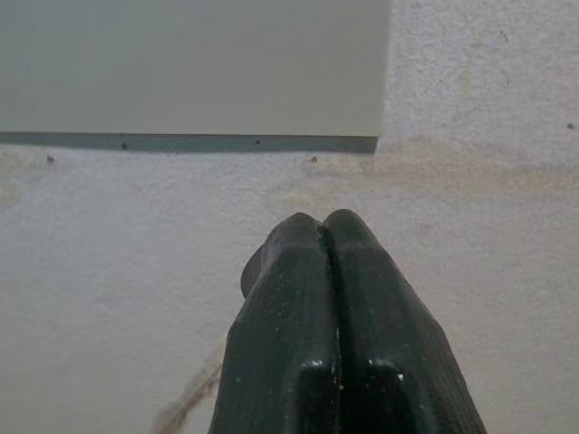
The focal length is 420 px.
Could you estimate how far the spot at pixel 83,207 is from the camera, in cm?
about 25.9 centimeters

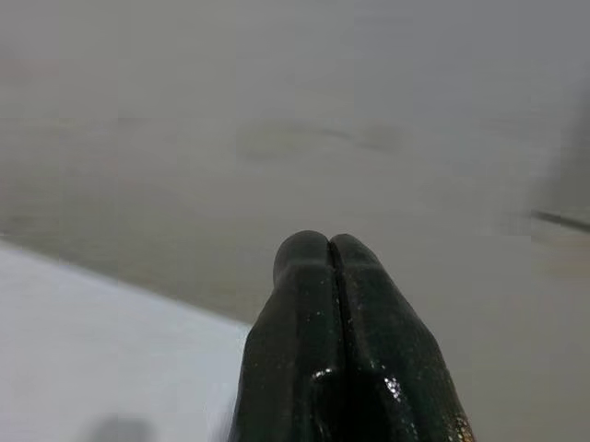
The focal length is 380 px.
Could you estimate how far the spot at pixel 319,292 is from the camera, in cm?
about 6.9 centimeters

